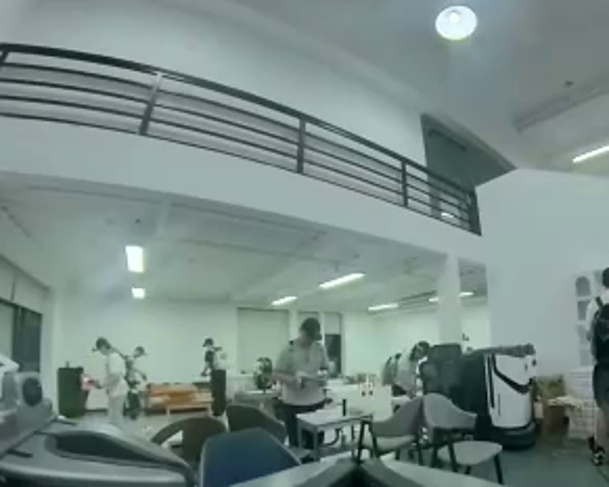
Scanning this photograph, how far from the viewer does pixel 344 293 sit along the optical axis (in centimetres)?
644.0

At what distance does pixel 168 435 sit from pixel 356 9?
5673 millimetres

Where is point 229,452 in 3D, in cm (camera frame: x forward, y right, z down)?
(120.3, -36.0, 89.7)

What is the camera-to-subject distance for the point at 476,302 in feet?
21.086

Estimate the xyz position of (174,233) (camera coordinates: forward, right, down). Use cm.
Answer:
(415.8, -170.5, -16.6)

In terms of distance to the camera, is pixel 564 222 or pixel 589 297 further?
pixel 564 222

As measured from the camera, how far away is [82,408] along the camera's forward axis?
18.367 ft

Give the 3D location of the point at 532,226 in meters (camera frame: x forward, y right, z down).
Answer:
(4.104, 3.413, -0.373)

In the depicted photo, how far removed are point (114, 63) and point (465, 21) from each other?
4.402m

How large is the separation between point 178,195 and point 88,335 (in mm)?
5107

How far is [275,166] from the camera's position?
3.438m

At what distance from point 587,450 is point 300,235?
4.331 m

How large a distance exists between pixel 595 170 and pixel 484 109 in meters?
4.099

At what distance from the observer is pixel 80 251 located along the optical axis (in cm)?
450.8

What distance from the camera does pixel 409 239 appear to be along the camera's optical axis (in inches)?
156.11

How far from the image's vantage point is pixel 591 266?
3.189 m

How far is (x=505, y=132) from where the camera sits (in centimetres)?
669.4

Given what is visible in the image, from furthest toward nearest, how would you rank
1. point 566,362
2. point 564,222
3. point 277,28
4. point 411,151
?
point 411,151
point 277,28
point 564,222
point 566,362

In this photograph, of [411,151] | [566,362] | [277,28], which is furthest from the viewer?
[411,151]

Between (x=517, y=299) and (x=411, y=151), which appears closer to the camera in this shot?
(x=517, y=299)

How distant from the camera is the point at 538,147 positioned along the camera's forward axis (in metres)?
7.092

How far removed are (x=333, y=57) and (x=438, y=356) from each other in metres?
4.535

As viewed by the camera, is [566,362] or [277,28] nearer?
[566,362]
